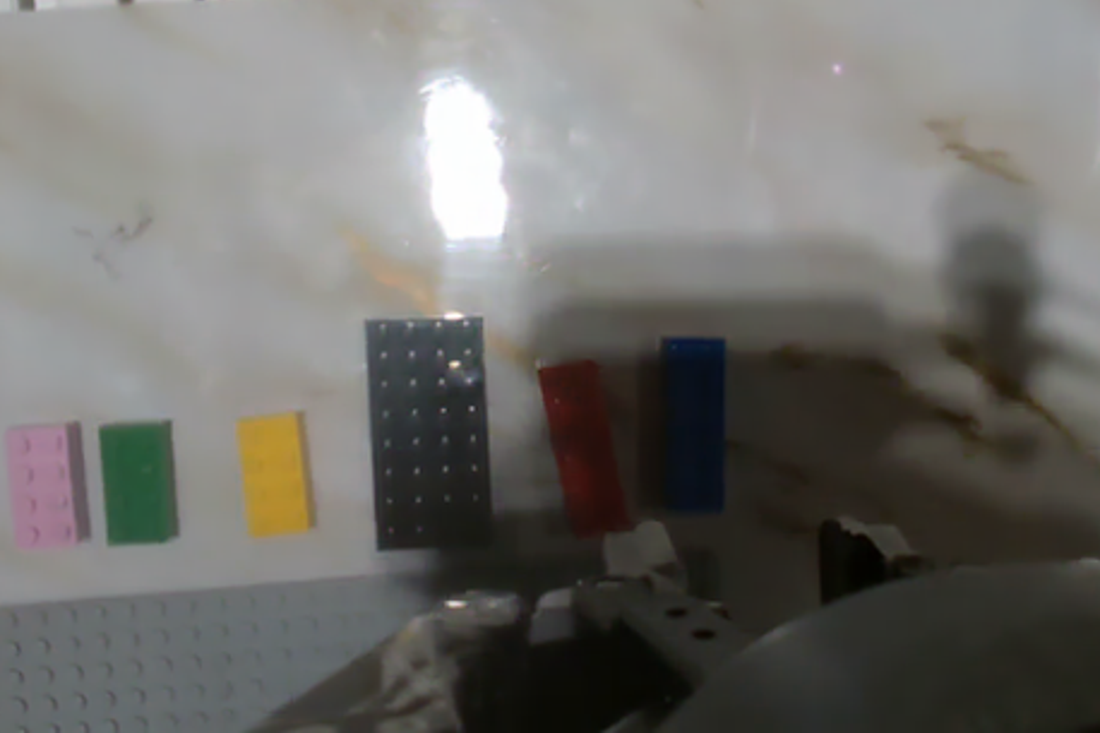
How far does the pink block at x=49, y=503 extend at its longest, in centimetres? 3.2
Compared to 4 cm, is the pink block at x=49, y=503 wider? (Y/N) N.
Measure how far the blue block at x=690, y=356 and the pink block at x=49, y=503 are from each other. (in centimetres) 17.6
